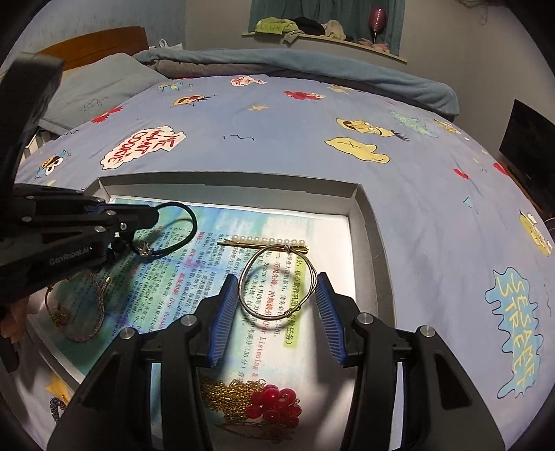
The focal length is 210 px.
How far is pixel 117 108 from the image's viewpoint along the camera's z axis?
49.2cm

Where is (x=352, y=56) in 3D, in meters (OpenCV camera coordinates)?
(0.744, -1.629, 1.442)

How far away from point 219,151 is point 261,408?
28.6 centimetres

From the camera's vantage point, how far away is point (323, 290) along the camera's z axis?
103mm

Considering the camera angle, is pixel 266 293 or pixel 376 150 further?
pixel 376 150

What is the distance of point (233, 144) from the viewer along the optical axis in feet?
0.95

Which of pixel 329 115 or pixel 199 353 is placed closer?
pixel 199 353

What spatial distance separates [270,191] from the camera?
17.7 centimetres

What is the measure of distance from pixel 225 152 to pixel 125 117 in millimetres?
441

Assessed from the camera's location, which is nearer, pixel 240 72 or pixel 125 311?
pixel 125 311

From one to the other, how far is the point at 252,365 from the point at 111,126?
0.61m

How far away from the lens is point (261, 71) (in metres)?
0.82

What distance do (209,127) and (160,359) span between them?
37.5 cm

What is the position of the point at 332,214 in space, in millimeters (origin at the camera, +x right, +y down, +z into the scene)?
(50, -11, 178)

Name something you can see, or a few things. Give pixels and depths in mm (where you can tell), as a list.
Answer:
- wire bangle [278, 281]
- gold chain [232, 396]
- folded blanket [279, 62]: 784 mm
- pearl hairpin [267, 241]: 163 mm
- shallow grey box lid [364, 215]: 145 mm
- pillow [94, 94]

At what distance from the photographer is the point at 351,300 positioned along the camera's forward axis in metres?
0.09

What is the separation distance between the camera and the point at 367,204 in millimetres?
143

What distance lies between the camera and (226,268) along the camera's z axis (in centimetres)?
14.7
